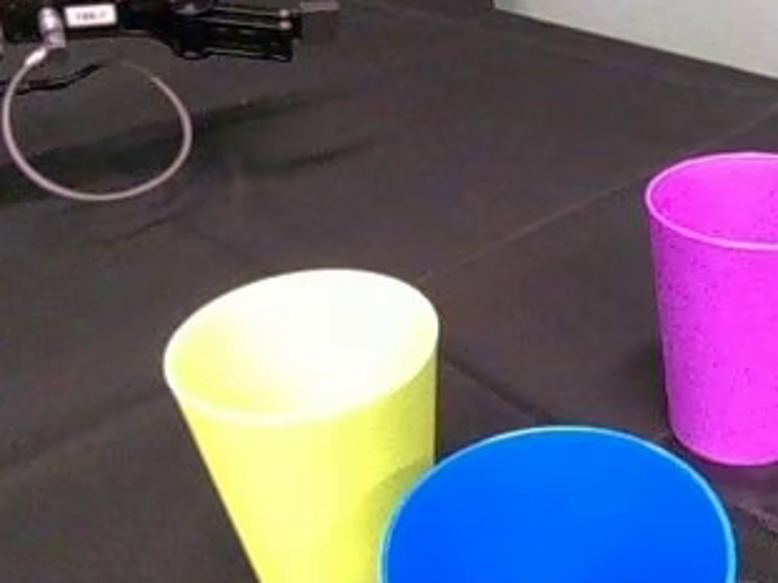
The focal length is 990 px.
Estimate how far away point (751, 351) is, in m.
0.275
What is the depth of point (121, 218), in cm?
48.6
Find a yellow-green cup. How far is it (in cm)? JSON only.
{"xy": [298, 376], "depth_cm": 26.3}
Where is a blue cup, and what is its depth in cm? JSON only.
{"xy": [559, 559], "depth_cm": 19.2}
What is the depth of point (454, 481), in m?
0.180
